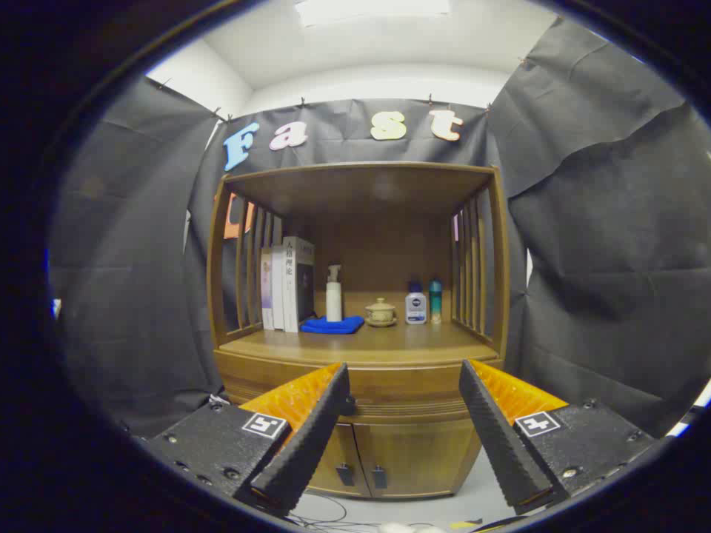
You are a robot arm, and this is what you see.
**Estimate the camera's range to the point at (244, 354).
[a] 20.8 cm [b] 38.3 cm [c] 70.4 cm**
b

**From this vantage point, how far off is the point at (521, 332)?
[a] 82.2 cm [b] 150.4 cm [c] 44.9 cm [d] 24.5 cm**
a

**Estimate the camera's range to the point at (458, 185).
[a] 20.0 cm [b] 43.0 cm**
b

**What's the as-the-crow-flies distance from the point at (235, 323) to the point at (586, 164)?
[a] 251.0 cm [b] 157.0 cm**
b

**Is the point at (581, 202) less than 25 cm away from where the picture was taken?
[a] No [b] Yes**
a

